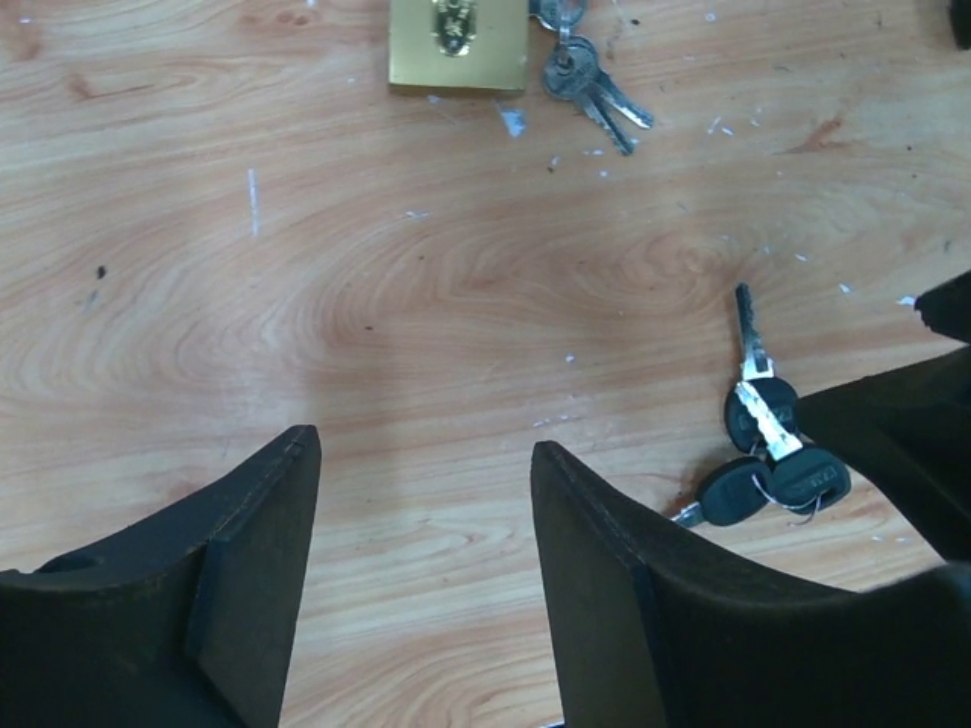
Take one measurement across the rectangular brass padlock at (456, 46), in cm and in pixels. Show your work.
True size ≈ 4.4 cm
Endpoints: (390, 46), (527, 46)
Size in pixels = 527 - 390 = 137 px
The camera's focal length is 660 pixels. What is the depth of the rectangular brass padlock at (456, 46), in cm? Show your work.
Distance from the camera = focal length * true size / size in pixels = 660 * 4.4 / 137 = 21.2 cm
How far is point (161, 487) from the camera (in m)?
0.228
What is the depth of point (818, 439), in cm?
18.6
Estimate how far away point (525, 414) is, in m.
0.238
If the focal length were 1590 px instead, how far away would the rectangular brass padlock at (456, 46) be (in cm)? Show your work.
Distance from the camera = focal length * true size / size in pixels = 1590 * 4.4 / 137 = 51.1 cm
